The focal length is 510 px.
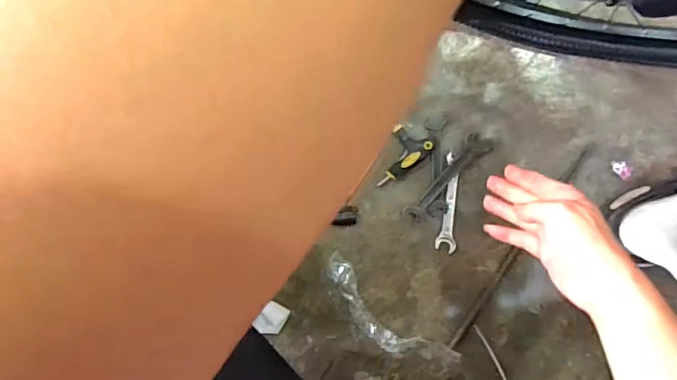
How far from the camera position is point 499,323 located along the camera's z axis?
725mm

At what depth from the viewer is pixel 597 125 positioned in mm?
717

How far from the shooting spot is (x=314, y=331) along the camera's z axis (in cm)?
75.8

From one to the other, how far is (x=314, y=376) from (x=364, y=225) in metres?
0.236

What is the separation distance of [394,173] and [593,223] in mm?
322

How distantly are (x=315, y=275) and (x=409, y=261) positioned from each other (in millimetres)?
139

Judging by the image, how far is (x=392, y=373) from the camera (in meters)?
0.743

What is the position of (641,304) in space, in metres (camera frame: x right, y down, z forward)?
(0.232, 0.088, 0.393)

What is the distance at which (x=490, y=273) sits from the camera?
72.5cm

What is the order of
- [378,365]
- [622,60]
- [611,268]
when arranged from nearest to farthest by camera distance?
[611,268]
[622,60]
[378,365]

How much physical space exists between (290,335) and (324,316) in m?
0.058

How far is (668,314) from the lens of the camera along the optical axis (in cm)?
37.9

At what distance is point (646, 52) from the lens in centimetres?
63.4

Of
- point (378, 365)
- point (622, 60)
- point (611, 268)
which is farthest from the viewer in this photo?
point (378, 365)

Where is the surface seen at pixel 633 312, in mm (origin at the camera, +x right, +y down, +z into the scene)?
(228, 95, 396)

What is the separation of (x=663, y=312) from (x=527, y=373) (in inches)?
14.44

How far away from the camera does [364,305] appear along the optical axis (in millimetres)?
743

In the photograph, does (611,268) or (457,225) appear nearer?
(611,268)

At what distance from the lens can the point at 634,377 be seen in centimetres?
38.5

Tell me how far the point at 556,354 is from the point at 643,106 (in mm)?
364

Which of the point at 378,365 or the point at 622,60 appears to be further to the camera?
the point at 378,365

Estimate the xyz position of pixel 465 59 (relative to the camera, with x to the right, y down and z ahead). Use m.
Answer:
(0.182, -0.187, 0.730)

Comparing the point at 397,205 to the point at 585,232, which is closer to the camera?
the point at 585,232
